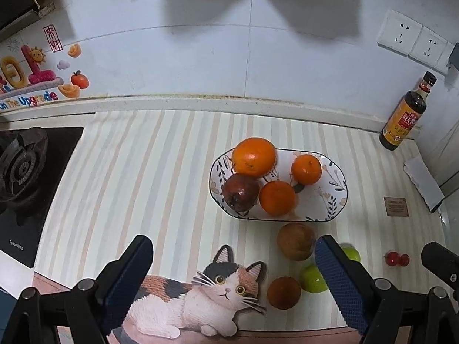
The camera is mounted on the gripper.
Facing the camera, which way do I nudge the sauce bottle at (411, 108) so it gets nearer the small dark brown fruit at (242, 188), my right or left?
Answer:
right
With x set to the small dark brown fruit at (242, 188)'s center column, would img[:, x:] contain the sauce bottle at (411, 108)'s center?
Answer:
yes
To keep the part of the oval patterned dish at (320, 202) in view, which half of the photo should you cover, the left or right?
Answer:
left
